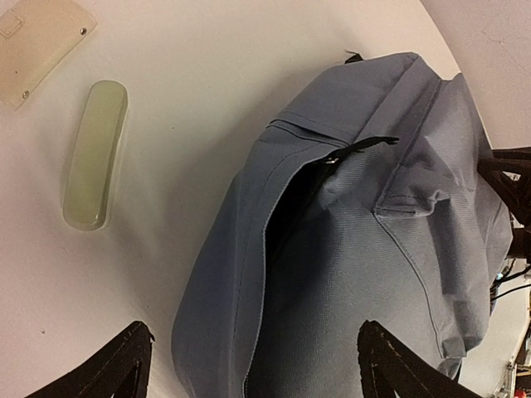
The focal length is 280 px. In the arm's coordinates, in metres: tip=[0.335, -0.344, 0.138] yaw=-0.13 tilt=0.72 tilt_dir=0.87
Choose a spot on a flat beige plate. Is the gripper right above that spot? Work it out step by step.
Flat beige plate: at (37, 37)
Spot straight below the gripper: (187, 280)
Offset right in the image ≈ -0.149 m
Offset up in the image ≈ 0.188 m
Image right, in the arm's axes = (cos(yaw), sin(yaw)) = (cos(-0.13), sin(-0.13)) = (0.992, -0.130)
Image up, in the arm's axes = (-sin(yaw), cos(yaw)) = (0.130, 0.992)
Move = offset right · image right + offset up · image up = -0.149 · (0.992, -0.130) + 0.188 · (0.130, 0.992) = (-0.123, 0.206) m
New position = tip + move = (0.335, -0.344) + (-0.123, 0.206) = (0.212, -0.138) m
Length of the move = √((-0.123)² + 0.206²) = 0.240 m
Lined up (within 0.02 m)? 0.240 ≥ 0.02, so no
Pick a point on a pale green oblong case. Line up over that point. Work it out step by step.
Pale green oblong case: at (96, 153)
Spot straight below the gripper: (187, 280)
Offset right in the image ≈ -0.071 m
Offset up in the image ≈ 0.087 m
Image right, in the arm's axes = (cos(yaw), sin(yaw)) = (cos(-0.13), sin(-0.13)) = (0.992, -0.130)
Image up, in the arm's axes = (-sin(yaw), cos(yaw)) = (0.130, 0.992)
Move = offset right · image right + offset up · image up = -0.071 · (0.992, -0.130) + 0.087 · (0.130, 0.992) = (-0.059, 0.096) m
New position = tip + move = (0.335, -0.344) + (-0.059, 0.096) = (0.276, -0.248) m
Length of the move = √((-0.059)² + 0.096²) = 0.113 m
Lined up before moving (within 0.02 m)? 0.113 ≥ 0.02, so no
